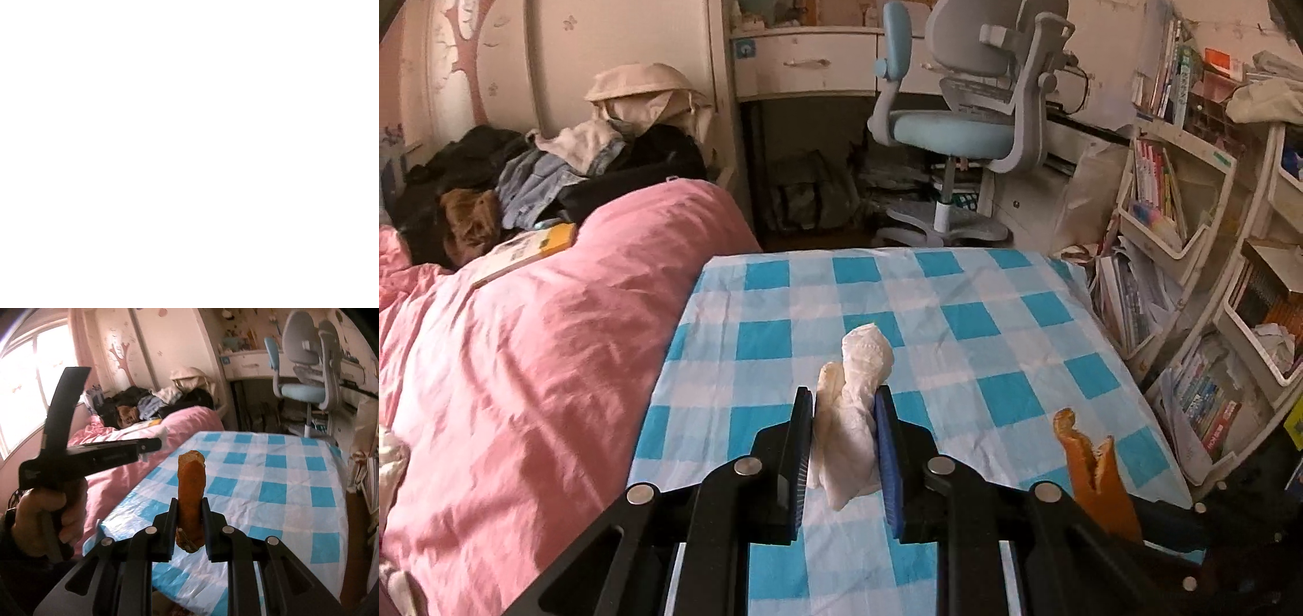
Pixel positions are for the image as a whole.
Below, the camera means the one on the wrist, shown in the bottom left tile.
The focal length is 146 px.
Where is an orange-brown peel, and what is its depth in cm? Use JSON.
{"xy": [191, 490], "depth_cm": 11.1}
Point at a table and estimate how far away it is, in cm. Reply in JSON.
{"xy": [272, 488], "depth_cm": 25.8}
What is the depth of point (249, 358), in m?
0.74
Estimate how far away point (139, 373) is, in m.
1.16
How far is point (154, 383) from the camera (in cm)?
118.7
